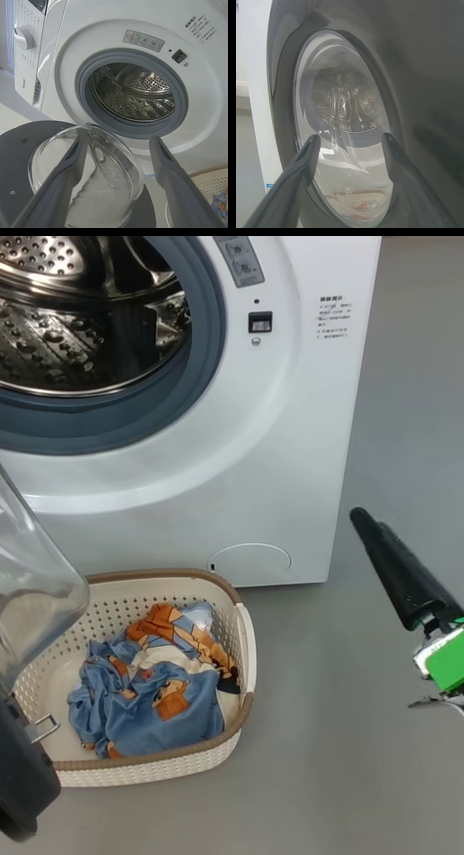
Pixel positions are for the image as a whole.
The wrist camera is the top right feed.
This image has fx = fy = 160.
Report the depth value at the spot at <258, 137>. Use mm. Digits only.
Answer: 469
Compute the depth of the spot at <276, 167> in camera coordinates. Use mm. Digits only.
Answer: 524
Check whether the distance from the camera to the spot at <249, 25> exceeds 800 mm.
Answer: no
How far are the spot at <245, 104> and the spot at <250, 148> from each other, in mm? Digits only.
Answer: 421
